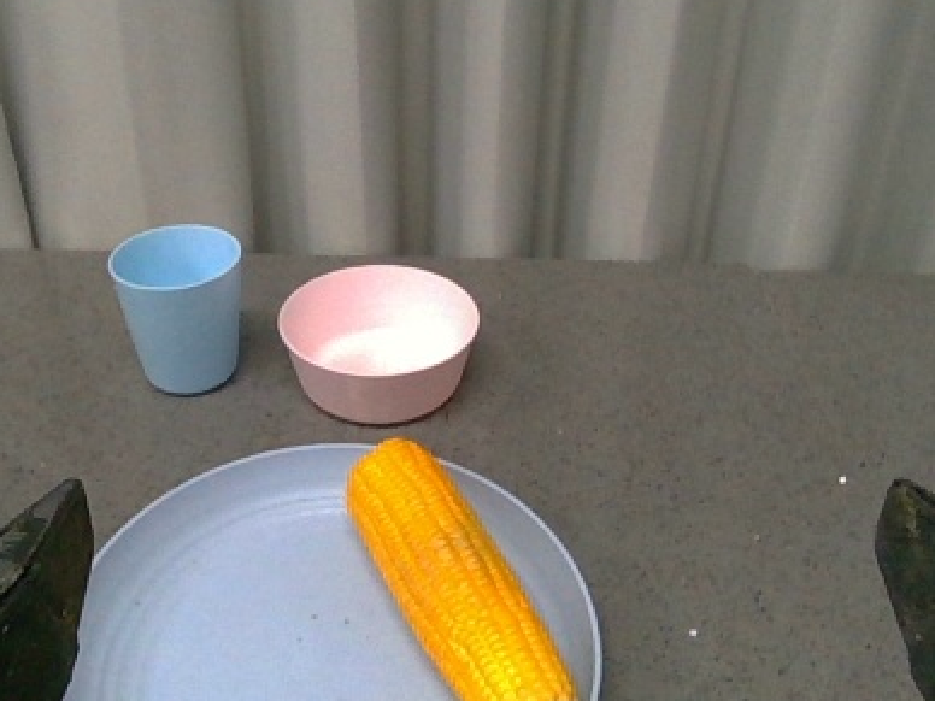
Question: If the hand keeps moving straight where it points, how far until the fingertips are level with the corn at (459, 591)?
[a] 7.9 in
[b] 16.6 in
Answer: [a] 7.9 in

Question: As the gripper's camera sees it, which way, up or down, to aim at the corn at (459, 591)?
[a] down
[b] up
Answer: [a] down

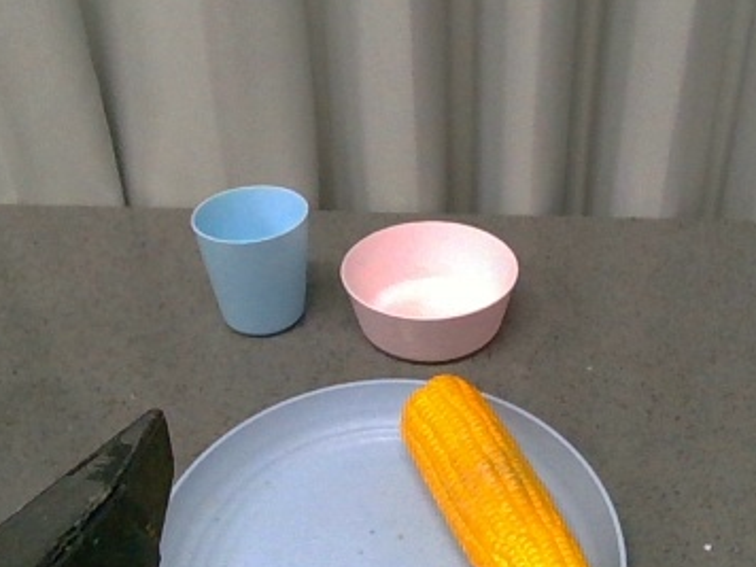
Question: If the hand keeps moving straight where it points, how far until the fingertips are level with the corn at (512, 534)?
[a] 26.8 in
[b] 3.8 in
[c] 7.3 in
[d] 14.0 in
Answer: [c] 7.3 in

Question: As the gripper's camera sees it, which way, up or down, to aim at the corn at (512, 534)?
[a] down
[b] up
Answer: [a] down

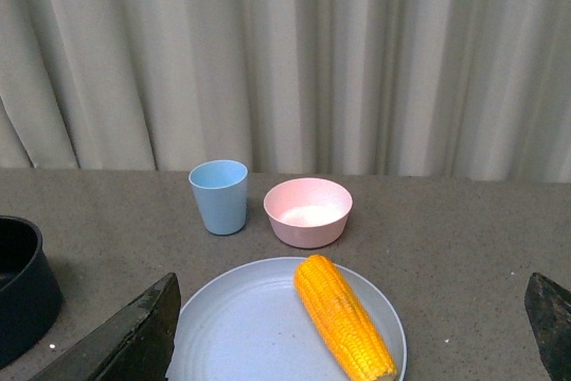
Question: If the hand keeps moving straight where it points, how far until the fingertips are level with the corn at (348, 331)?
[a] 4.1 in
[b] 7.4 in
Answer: [b] 7.4 in

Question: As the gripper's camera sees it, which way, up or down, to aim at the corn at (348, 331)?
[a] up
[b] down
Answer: [b] down

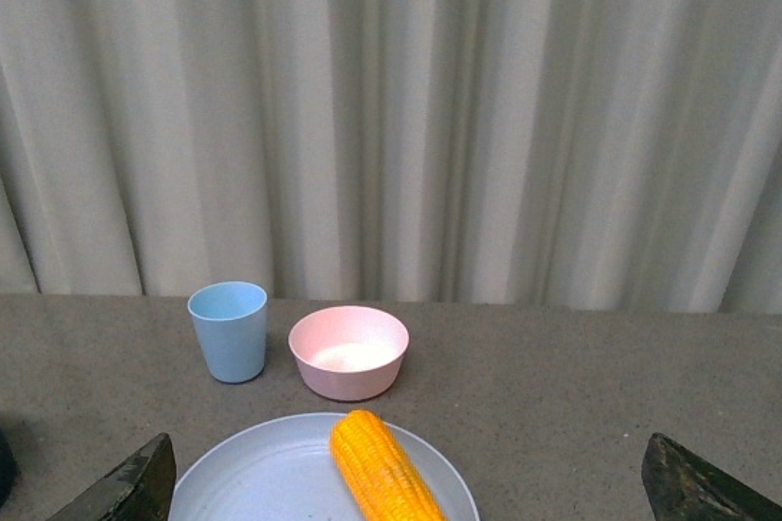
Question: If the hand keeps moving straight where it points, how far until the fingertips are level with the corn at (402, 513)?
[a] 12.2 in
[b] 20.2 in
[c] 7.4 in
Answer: [c] 7.4 in

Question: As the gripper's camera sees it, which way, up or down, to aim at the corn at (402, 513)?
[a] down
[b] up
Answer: [a] down

